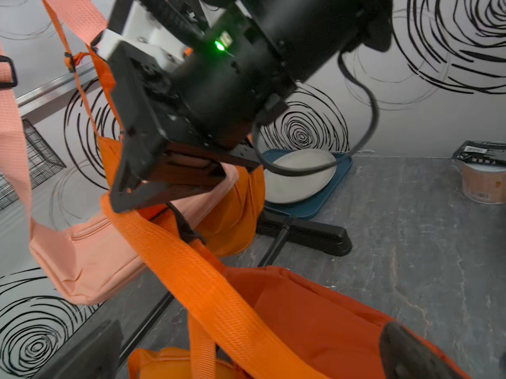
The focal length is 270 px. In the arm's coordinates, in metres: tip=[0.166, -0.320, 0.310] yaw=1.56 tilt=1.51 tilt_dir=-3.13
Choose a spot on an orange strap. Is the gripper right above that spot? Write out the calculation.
Orange strap: at (230, 320)
Spot straight below the gripper: below the image
Error right in the image ≈ -0.034 m
Error up in the image ≈ 0.045 m
Image right, in the arm's axes = (cos(yaw), sin(yaw)) = (cos(1.56), sin(1.56)) = (0.011, 1.000)
Image up, in the arm's axes = (-sin(yaw), cos(yaw)) = (-1.000, 0.011)
Move = error right × image right + error up × image up = -0.034 × (0.011, 1.000) + 0.045 × (-1.000, 0.011) = (-0.045, -0.034) m
Target = tip + move = (0.166, -0.320) + (-0.045, -0.034) = (0.121, -0.354) m
Length of the move = √((-0.045)² + (-0.034)²) = 0.056 m
Lined up (within 0.02 m)? 0.056 ≥ 0.02, so no
